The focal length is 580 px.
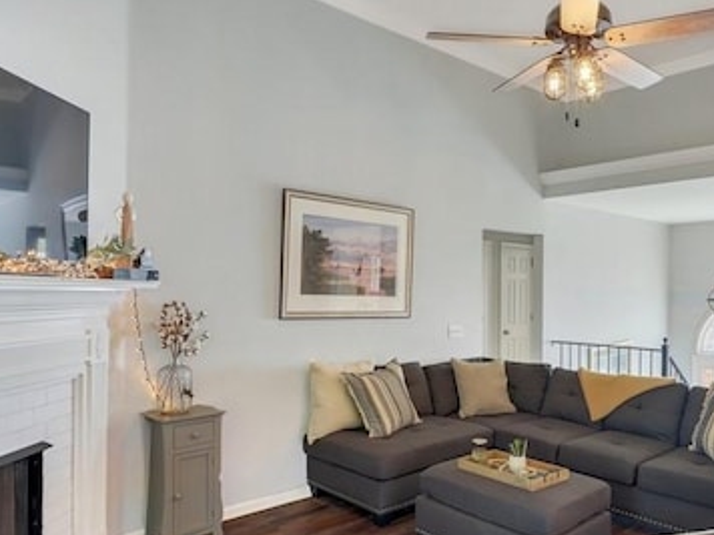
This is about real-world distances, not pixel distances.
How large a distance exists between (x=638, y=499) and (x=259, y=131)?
3.44 metres

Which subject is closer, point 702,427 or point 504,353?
point 702,427

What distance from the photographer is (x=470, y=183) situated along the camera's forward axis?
546 cm

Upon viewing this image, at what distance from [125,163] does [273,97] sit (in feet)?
3.86

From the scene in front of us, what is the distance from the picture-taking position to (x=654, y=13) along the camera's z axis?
14.0 feet

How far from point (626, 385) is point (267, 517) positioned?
105 inches

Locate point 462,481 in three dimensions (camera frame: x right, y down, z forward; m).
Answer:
(0.58, 1.17, 3.06)

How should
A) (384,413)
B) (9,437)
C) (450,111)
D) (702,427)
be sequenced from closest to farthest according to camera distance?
(9,437)
(702,427)
(384,413)
(450,111)

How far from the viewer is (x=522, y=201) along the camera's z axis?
5.94 m

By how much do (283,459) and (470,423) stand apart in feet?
4.53

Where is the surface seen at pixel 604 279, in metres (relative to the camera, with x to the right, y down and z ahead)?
(3.13, 0.15, 6.95)

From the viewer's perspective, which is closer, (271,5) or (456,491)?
(456,491)

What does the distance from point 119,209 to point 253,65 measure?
143 cm

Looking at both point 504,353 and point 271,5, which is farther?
point 504,353

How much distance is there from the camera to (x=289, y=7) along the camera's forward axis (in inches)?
171

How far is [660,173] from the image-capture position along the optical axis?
507cm

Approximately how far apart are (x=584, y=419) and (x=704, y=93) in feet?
10.8

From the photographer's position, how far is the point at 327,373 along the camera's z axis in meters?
4.23

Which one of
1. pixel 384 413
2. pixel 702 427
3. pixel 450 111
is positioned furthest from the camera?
pixel 450 111

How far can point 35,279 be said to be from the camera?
2.44 meters

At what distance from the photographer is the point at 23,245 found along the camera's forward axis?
2.62 meters

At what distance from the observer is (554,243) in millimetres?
6288

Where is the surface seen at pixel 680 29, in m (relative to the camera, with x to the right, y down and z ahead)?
(1.47, -1.08, 2.50)
